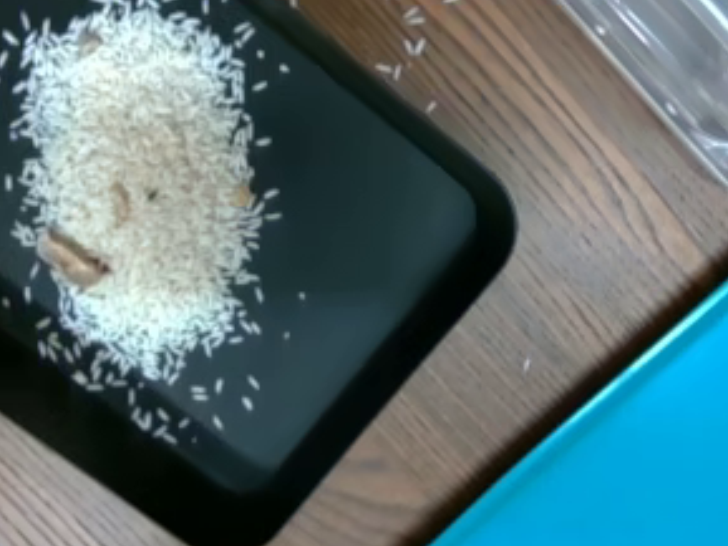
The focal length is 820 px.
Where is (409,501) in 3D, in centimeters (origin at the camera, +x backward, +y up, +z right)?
(-35.9, -10.2, 2.0)

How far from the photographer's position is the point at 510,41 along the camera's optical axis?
12.89 inches

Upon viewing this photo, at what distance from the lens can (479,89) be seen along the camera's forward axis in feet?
1.084

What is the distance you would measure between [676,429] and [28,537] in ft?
0.949

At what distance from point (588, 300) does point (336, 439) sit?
12.3cm

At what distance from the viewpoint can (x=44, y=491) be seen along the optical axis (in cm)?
36.2

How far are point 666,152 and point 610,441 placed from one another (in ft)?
0.413

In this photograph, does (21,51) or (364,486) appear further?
(364,486)

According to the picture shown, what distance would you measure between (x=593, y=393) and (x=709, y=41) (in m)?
0.151

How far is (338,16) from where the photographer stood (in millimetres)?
327

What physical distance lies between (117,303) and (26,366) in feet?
0.158

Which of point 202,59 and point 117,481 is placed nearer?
point 202,59

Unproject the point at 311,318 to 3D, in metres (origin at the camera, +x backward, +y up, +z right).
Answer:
(-0.346, -0.019, -0.022)

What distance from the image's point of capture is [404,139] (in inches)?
13.13

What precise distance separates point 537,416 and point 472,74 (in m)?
0.147

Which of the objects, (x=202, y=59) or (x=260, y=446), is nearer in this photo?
(x=202, y=59)

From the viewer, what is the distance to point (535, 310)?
0.345 metres

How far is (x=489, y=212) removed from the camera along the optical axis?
33.8 centimetres

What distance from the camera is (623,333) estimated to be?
1.132 feet

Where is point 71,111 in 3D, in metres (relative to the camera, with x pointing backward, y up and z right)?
(-0.333, 0.064, -0.116)

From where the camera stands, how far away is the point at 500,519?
358 millimetres
